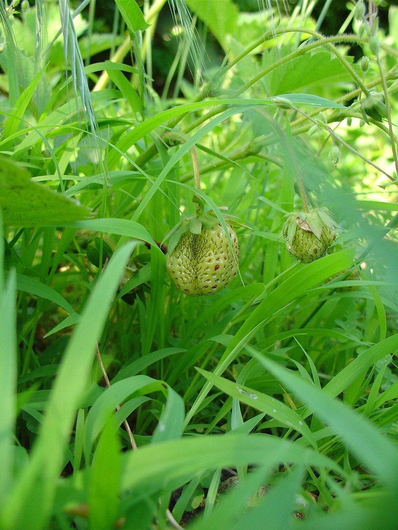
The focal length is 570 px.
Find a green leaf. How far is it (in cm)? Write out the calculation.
Pixel: (207, 458)
Endpoints: (123, 471), (331, 460)
Size in pixels = √((331 − 123)² + (471 − 460)²) = 208 px
Real size ≈ 4.2 cm
Distance = focal length × real size / size in pixels = 570 × 4.2 / 208 = 11.5 cm
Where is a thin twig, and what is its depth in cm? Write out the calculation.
Pixel: (117, 406)
Endpoints: (95, 342), (134, 449)
Size in pixels = √((134 − 95)² + (449 − 342)²) = 114 px
Real size ≈ 3.1 cm
Distance = focal length × real size / size in pixels = 570 × 3.1 / 114 = 15.5 cm
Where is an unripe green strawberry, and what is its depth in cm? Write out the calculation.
Pixel: (202, 254)
Endpoints: (197, 295), (198, 198)
Size in pixels = √((198 − 197)² + (295 − 198)²) = 97 px
Real size ≈ 3.2 cm
Distance = focal length × real size / size in pixels = 570 × 3.2 / 97 = 18.8 cm
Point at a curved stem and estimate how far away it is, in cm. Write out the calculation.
Pixel: (195, 168)
Endpoints: (192, 147), (199, 191)
Size in pixels = √((199 − 192)² + (191 − 147)²) = 45 px
Real size ≈ 1.5 cm
Distance = focal length × real size / size in pixels = 570 × 1.5 / 45 = 19.0 cm
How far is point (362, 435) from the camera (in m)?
0.11
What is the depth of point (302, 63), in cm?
23.6
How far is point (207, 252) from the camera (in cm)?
18.3
